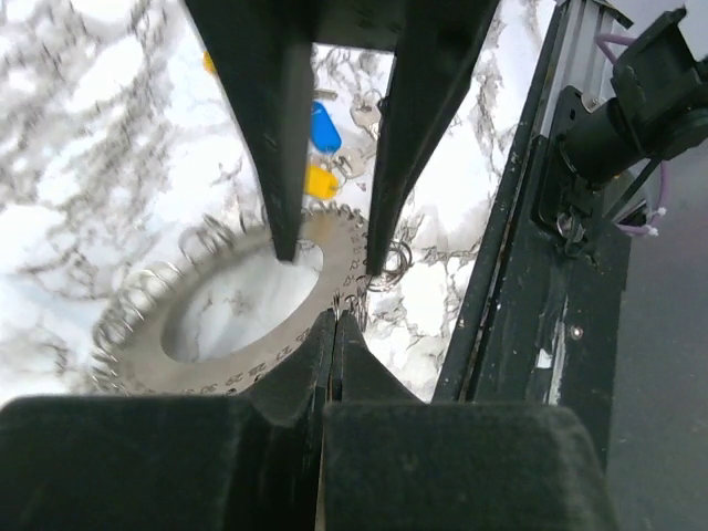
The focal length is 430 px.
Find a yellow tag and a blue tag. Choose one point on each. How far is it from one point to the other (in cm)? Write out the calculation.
Yellow tag: pixel (321, 183), depth ≈ 31.0 cm
Blue tag: pixel (325, 138), depth ≈ 32.5 cm
Difference in the image plane ≈ 3.6 cm
Depth difference = 32.5 - 31.0 = 1.5 cm
Total distance = √(difference in the image plane² + depth difference²) = √(3.6² + 1.5²) = 3.9 cm
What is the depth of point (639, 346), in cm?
38.2
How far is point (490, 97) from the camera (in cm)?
42.5
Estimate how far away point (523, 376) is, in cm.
32.8
